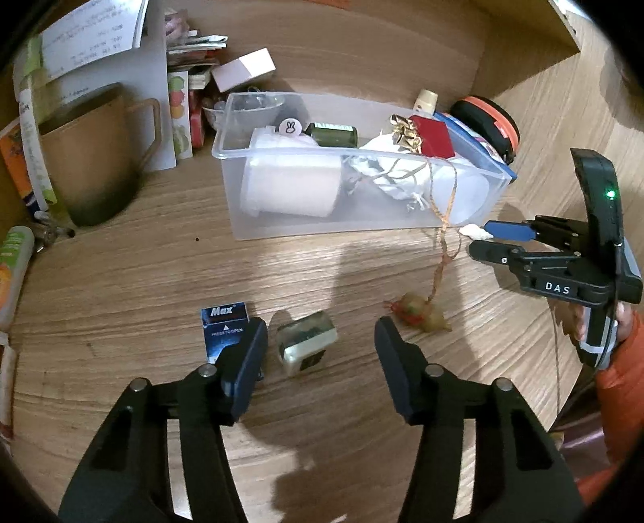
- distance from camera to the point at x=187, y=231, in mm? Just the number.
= 173
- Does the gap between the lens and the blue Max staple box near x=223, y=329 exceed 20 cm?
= No
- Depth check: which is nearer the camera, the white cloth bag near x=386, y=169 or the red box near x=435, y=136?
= white cloth bag
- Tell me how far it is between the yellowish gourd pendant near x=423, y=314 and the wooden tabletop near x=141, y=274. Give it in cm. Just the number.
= 19.2
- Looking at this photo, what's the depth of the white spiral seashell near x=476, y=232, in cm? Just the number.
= 22.3
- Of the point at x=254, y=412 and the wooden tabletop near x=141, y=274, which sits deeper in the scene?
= wooden tabletop near x=141, y=274
